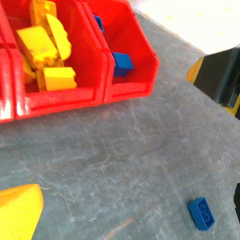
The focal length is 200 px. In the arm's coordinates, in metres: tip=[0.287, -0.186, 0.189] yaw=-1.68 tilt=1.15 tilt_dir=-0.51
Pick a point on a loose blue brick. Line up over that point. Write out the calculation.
Loose blue brick: pixel (201, 213)
Where the gripper would land: (32, 219)
Error right in the picture ≈ 0.280 m
Error up in the picture ≈ 0.021 m
Picture right, in the arm's axes = (cos(yaw), sin(yaw)) = (cos(-1.68), sin(-1.68)) = (-0.109, -0.994)
Picture up, in the arm's axes = (-sin(yaw), cos(yaw)) = (0.994, -0.109)
Move = error right * picture right + error up * picture up = 0.280 * (-0.109, -0.994) + 0.021 * (0.994, -0.109) = (-0.010, -0.281) m
New position = tip + move = (0.287, -0.186) + (-0.010, -0.281) = (0.277, -0.467) m
Distance to move = sqrt((-0.010)^2 + (-0.281)^2) = 0.281 m
Lined up before moving (within 0.02 m)? 0.281 >= 0.02, so no
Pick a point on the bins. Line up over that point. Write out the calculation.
Bins: pixel (127, 89)
Where the gripper would land: (32, 219)
Error right in the picture ≈ 0.090 m
Error up in the picture ≈ 0.198 m
Picture right, in the arm's axes = (cos(yaw), sin(yaw)) = (cos(-1.68), sin(-1.68)) = (-0.109, -0.994)
Picture up, in the arm's axes = (-sin(yaw), cos(yaw)) = (0.994, -0.109)
Move = error right * picture right + error up * picture up = 0.090 * (-0.109, -0.994) + 0.198 * (0.994, -0.109) = (0.187, -0.111) m
New position = tip + move = (0.287, -0.186) + (0.187, -0.111) = (0.474, -0.297) m
Distance to move = sqrt(0.187^2 + (-0.111)^2) = 0.217 m
Lined up before moving (within 0.02 m)? 0.217 >= 0.02, so no
